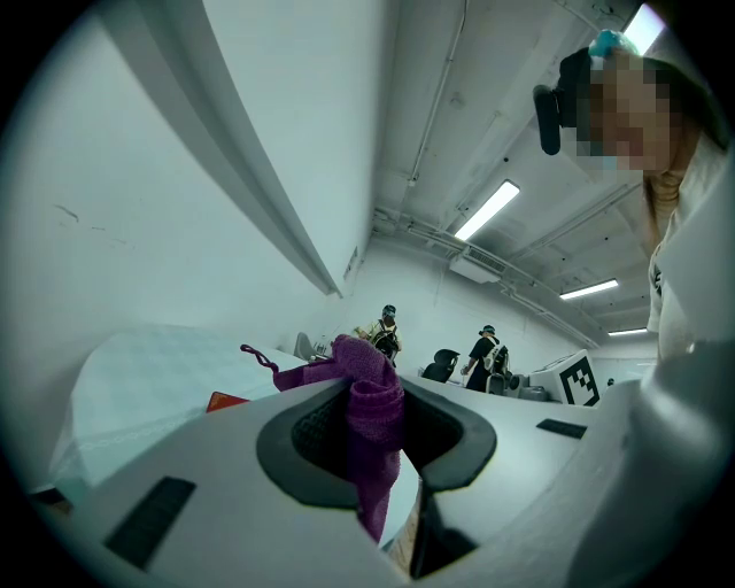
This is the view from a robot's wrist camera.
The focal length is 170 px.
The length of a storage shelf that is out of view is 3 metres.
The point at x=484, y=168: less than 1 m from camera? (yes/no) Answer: no
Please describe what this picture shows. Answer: A wide-angle view from a gripper shows a purple cloth held in its dark jaws, with several people in a white room with ceiling lights beyond it.
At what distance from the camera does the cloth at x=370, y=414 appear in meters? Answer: Approximately 0.07 m.
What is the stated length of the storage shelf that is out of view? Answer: The stated length of the storage shelf is 3 metres.
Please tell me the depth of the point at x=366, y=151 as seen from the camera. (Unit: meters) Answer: Looks like 1.36 m.
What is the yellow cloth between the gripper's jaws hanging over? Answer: The cloth between the gripper's jaws is purple, not yellow.
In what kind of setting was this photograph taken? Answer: It was taken indoors, in a large room with white walls and long ceiling lights.
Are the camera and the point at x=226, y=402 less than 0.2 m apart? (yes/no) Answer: no
